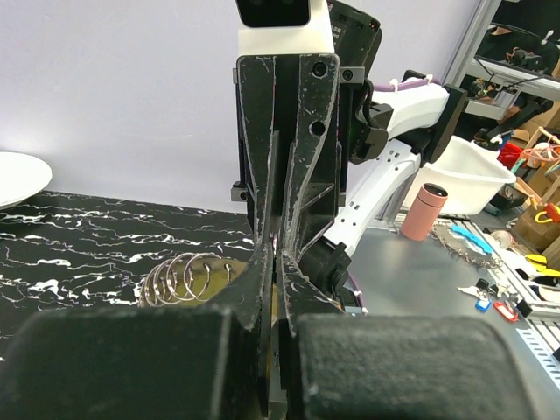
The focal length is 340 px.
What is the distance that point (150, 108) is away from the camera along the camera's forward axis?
70.8 cm

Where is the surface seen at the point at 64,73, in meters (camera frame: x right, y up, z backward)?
(-0.424, 0.272, -0.659)

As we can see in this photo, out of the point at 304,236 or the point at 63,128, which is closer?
the point at 304,236

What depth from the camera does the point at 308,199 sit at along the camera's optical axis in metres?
0.192

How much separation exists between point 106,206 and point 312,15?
0.664m

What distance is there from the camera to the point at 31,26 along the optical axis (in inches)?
24.03

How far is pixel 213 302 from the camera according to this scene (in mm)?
87

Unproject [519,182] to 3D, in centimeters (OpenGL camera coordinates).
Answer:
(232.9, 30.1, -330.2)

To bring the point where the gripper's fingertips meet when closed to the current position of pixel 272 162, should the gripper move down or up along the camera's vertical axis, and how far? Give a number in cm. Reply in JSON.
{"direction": "up", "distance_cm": 4.6}

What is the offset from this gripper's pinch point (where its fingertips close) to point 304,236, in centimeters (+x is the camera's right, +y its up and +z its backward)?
(1.6, 0.6, -4.9)

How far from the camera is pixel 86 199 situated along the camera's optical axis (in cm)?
73.1

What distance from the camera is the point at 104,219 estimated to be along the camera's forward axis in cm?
69.3

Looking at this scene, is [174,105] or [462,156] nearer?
[174,105]

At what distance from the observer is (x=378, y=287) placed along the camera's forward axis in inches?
26.99

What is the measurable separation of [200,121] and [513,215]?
3.112 m

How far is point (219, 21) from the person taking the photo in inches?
24.56

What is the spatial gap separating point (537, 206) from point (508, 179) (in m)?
2.125

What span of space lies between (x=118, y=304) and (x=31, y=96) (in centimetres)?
47.3

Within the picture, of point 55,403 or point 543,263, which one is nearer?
point 55,403

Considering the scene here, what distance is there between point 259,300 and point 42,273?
610mm

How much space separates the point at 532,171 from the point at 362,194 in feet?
12.321

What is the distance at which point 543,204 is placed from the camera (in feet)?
8.521

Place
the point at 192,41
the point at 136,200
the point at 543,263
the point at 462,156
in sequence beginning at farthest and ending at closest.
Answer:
the point at 543,263 → the point at 462,156 → the point at 136,200 → the point at 192,41

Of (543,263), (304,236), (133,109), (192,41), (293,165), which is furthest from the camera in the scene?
(543,263)

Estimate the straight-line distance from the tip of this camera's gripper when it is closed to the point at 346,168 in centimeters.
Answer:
9.6

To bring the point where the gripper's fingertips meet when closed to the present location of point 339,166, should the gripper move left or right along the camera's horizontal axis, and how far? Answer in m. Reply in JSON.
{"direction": "right", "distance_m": 0.039}

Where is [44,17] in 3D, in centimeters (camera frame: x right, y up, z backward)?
(-42.3, 35.0, -60.3)
